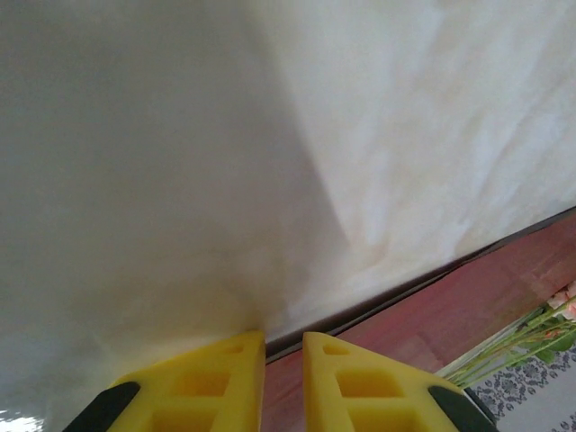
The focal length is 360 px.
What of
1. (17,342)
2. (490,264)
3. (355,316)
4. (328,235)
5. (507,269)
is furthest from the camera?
(507,269)

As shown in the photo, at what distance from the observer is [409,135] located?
67mm

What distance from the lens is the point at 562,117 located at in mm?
98

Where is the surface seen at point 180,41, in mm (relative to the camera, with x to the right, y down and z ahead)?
(-10, -18, 36)

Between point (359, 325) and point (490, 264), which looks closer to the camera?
point (359, 325)

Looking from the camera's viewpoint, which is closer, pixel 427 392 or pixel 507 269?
pixel 427 392

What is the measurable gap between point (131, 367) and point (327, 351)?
1.65 inches

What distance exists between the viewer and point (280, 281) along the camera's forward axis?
0.080 meters

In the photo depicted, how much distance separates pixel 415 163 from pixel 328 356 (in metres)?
0.045

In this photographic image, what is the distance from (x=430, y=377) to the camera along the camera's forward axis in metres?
0.068

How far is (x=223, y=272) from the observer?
6.6 cm

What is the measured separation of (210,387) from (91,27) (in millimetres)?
67

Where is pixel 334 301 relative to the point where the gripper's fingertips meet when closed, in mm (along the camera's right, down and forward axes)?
(15, -10, 10)

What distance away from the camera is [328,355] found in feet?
0.248

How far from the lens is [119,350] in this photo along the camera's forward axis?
66 mm

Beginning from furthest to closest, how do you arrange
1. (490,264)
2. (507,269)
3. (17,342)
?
(507,269)
(490,264)
(17,342)

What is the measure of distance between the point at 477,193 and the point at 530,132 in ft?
0.067

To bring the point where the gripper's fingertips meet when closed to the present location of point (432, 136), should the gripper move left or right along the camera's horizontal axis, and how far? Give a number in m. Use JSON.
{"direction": "right", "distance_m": 0.029}

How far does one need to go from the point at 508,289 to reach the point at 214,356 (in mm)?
267

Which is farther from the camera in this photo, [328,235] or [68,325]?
[328,235]

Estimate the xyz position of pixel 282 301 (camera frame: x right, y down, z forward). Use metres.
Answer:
(0.000, 0.020, 0.087)

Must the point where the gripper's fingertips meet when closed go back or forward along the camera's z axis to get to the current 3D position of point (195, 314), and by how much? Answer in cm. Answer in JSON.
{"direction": "back", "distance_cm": 2.2}

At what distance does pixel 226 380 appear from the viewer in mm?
72

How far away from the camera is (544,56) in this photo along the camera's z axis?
0.072 m

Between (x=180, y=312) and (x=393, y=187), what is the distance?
0.051m

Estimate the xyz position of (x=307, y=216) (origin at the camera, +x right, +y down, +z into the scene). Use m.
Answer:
(0.005, -0.001, 0.068)

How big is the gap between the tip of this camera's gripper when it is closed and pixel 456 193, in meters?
0.063
